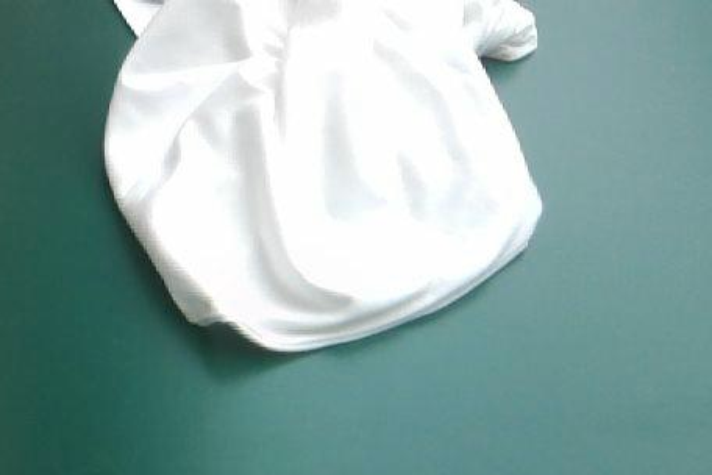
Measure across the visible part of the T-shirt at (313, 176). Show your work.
Physical span ≈ 22.2 cm
Edge pixels: (108, 176), (530, 176)
Span in pixels = 530 - 108 = 422 px
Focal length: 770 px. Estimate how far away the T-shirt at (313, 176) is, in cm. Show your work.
Distance from the camera = focal length × physical span / span in pixels = 770 × 22.2 / 422 = 40.5 cm
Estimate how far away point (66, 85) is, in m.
0.461
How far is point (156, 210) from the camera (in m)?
0.369
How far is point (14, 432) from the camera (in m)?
0.307
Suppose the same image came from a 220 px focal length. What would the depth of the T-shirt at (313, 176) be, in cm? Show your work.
Distance from the camera = focal length × physical span / span in pixels = 220 × 22.2 / 422 = 11.6 cm
